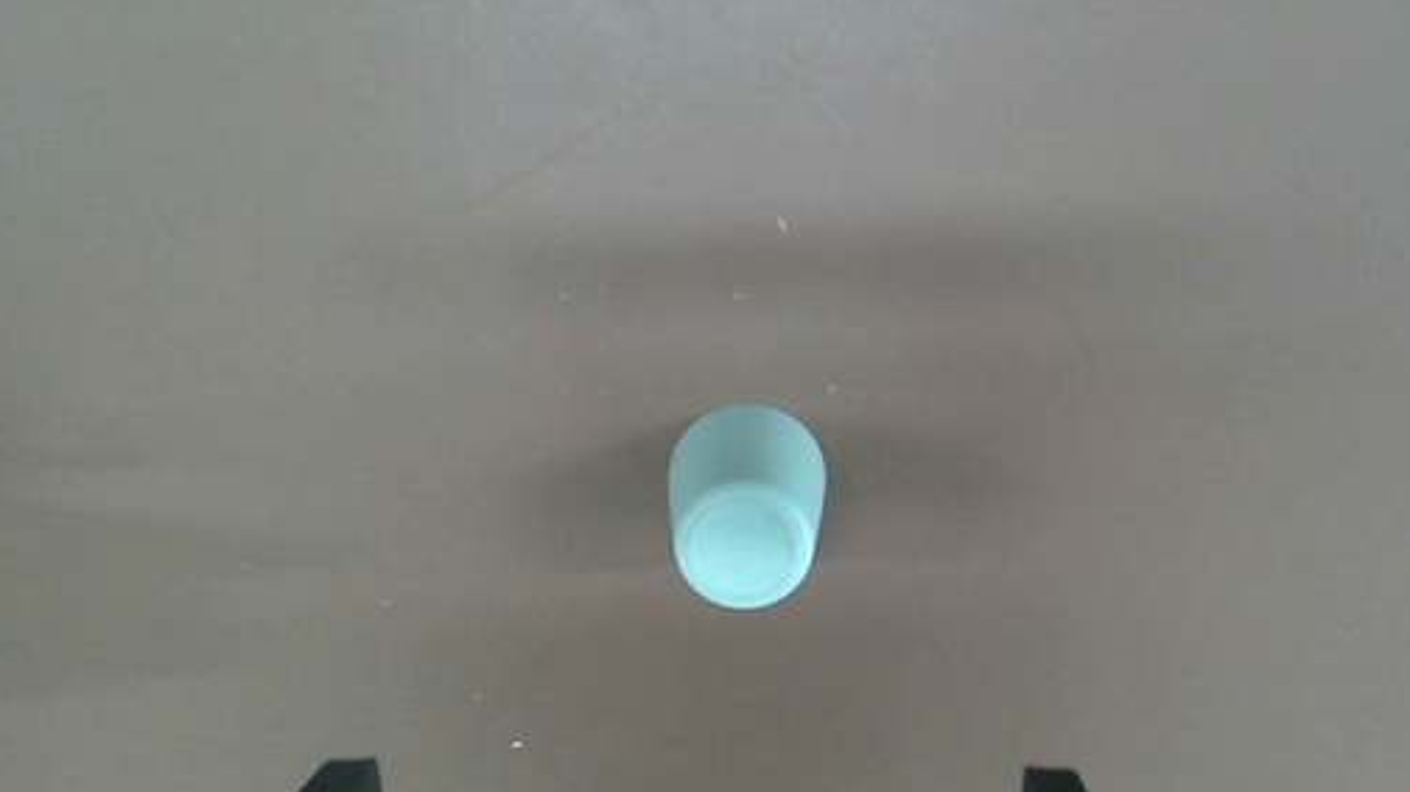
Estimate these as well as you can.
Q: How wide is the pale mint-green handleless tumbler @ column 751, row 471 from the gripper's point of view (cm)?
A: 6.3 cm
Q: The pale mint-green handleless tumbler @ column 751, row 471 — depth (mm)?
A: 443 mm
